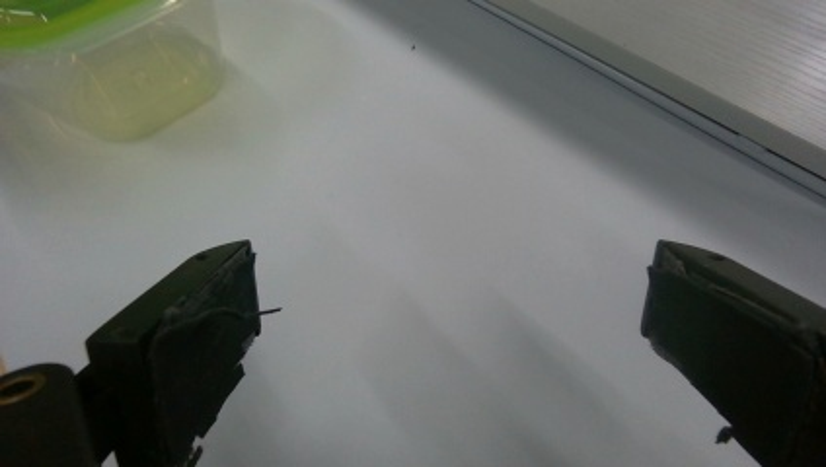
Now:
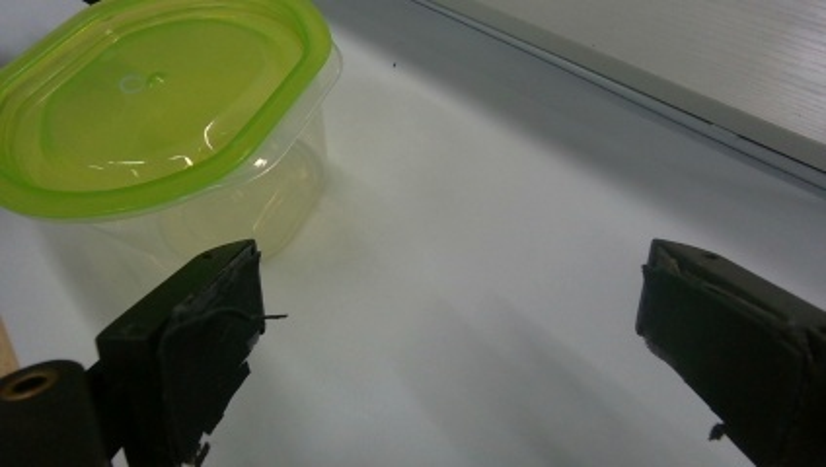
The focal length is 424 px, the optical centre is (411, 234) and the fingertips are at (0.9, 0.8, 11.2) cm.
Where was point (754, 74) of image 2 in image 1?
[784, 87]
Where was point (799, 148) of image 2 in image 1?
[823, 165]
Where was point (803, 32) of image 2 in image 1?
out of view
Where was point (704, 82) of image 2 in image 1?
[734, 92]
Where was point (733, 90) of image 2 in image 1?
[764, 102]
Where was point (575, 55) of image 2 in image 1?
[600, 51]
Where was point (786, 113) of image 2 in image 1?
[816, 130]
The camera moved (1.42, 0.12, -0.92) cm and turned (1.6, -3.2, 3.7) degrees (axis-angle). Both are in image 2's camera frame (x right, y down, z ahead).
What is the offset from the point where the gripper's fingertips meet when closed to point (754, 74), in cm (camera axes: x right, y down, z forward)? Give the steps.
In image 1: (784, 87)
Lens distortion: small
Corrected for the turn = (784, 87) rotated by (-1.6, 3.2, -3.7) degrees = (813, 67)
Parallax in x = 813 - 754 = 59 px
Pixels from centre = 813 - 411 = 402 px
Depth = (focal length * move right - pixels from centre * move ahead) / parallax = (424 * 1.42 - 402 * (-0.92)) / 59 = (602.08 - (-369.84)) / 59 = 971.92 / 59 = 16.5 cm
Right of the camera ~ 13.5 cm
Down from the camera ~ -6.3 cm
From the fingertips = (right, down, depth) - fingertips = (13.5, -6.3, 16.5) - (0.9, 0.8, 11.2) = (12.6, -7.1, 5.3) cm
Between the fingers? no
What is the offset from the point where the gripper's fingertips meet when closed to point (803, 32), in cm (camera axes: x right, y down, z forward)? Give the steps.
In image 1: out of view, so can't triangulate
Estimated depth ~ 17.1 cm
Right of the camera = (x - centre x) * depth / focal length = (803 - 411) * 17.1 / 424 = 15.8 cm
Down from the camera = (y - centre y) * depth / focal length = (32 - 234) * 17.1 / 424 = -8.1 cm
From the fingertips = (right, down, depth) - fingertips = (15.8, -8.1, 17.1) - (0.9, 0.8, 11.2) = (14.9, -8.9, 5.9) cm
Between the fingers? no
